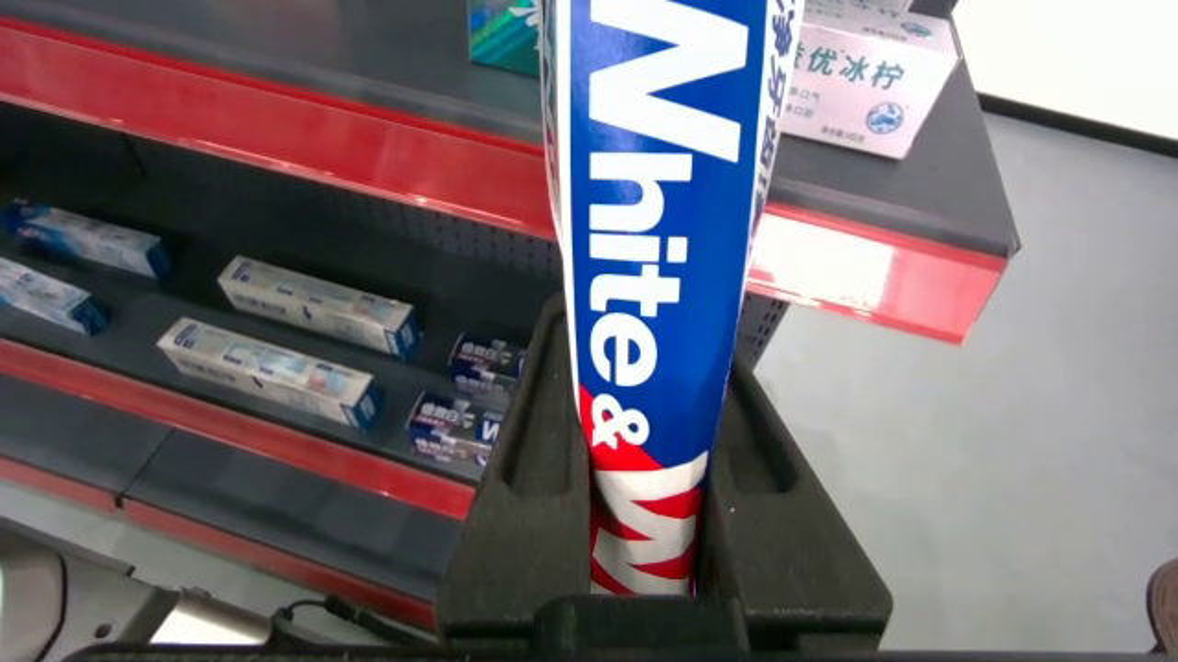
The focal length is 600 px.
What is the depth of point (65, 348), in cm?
73.1
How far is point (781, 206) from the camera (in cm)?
26.0
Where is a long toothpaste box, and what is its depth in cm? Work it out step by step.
Position in the image: (451, 425)
Endpoints: (442, 460), (462, 399)
Span in the image = √((462 − 442)² + (460 − 399)²) = 64 px
Real span ≈ 7.3 cm
Depth = focal length × real span ÷ span in the image = 600 × 7.3 ÷ 64 = 68.4 cm
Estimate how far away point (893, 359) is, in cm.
147.5
